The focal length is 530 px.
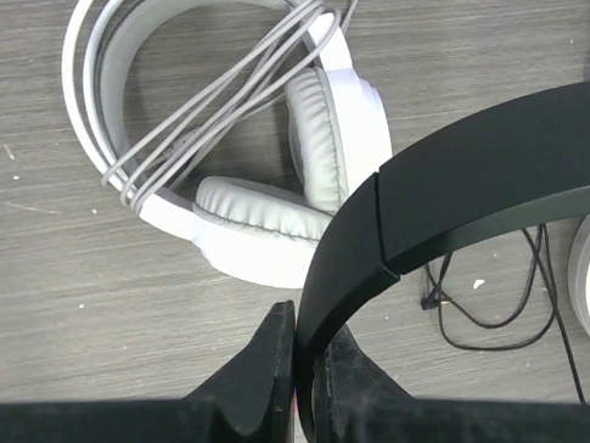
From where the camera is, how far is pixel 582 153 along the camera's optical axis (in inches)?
2.90

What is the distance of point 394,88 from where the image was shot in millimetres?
395

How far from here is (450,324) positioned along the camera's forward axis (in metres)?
0.441

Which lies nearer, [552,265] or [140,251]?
[140,251]

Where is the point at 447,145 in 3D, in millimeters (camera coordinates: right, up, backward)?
(26, 13, -90)

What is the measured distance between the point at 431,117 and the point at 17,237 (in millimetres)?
316

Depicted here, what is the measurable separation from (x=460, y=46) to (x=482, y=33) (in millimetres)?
20

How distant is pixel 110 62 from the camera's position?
32.9 cm

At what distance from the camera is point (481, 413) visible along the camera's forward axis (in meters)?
0.032

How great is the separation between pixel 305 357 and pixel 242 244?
0.681 ft

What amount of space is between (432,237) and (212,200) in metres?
0.244

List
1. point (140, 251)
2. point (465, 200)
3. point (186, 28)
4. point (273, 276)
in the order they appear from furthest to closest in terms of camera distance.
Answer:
1. point (140, 251)
2. point (186, 28)
3. point (273, 276)
4. point (465, 200)

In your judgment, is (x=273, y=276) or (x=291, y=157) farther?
(x=291, y=157)

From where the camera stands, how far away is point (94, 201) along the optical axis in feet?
1.252

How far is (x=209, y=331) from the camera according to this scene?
1.353 ft

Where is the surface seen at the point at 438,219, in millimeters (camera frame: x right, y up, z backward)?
(22, 0, -80)

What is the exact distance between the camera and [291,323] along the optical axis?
12.2 centimetres

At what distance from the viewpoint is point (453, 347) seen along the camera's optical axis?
17.54 inches

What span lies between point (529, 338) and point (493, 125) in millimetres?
426

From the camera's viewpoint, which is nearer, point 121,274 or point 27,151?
point 27,151

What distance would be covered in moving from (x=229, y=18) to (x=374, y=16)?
103mm

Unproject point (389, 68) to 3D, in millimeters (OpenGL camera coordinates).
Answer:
(70, 112, -392)

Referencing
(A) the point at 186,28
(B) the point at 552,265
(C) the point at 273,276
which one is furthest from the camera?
(B) the point at 552,265
